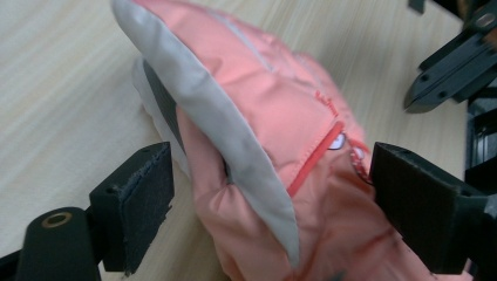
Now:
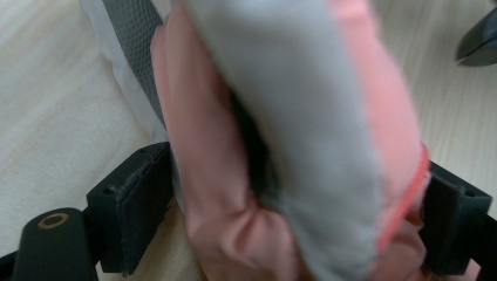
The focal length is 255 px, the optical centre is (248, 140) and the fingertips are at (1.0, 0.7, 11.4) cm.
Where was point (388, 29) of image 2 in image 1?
[355, 82]
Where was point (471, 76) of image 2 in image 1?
[428, 115]
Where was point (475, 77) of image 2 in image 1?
[430, 118]
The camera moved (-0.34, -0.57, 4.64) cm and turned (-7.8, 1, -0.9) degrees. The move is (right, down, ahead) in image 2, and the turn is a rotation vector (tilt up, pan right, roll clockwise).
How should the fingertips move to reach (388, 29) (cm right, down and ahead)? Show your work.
Match in image 1: (355, 82)
Lens distortion: small
Without the rotation = (355, 82) rotated by (7.8, -1, 0.9) degrees = (355, 46)
Parallax in x = 355 - 388 = -33 px
Pixels from centre = 355 - 248 = 107 px
Depth = (focal length * move right - pixels from centre * move ahead) / parallax = (255 * (-0.34) - 107 * 4.64) / (-33) = (-86.7 - 496.48) / (-33) = -583.18 / (-33) = 17.7 cm
Right of the camera = (x - centre x) * depth / focal length = (388 - 248) * 17.7 / 255 = 9.7 cm
Down from the camera = (y - centre y) * depth / focal length = (29 - 140) * 17.7 / 255 = -7.7 cm
Offset = (right, down, depth) - fingertips = (9.7, -7.7, 17.7) - (1.0, 0.7, 11.4) = (8.7, -8.4, 6.3) cm
Between the fingers? no
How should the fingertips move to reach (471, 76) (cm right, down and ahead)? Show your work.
Match in image 1: (428, 115)
Lens distortion: small
Without the rotation = (428, 115) rotated by (7.8, -1, 0.9) degrees = (426, 83)
Parallax in x = 426 - 471 = -45 px
Pixels from centre = 426 - 248 = 178 px
Depth = (focal length * move right - pixels from centre * move ahead) / parallax = (255 * (-0.34) - 178 * 4.64) / (-45) = (-86.7 - 825.92) / (-45) = -912.62 / (-45) = 20.3 cm
Right of the camera: about 17.9 cm
Down from the camera: about -5.2 cm
Offset = (right, down, depth) - fingertips = (17.9, -5.2, 20.3) - (1.0, 0.7, 11.4) = (16.9, -5.9, 8.9) cm
Between the fingers? no
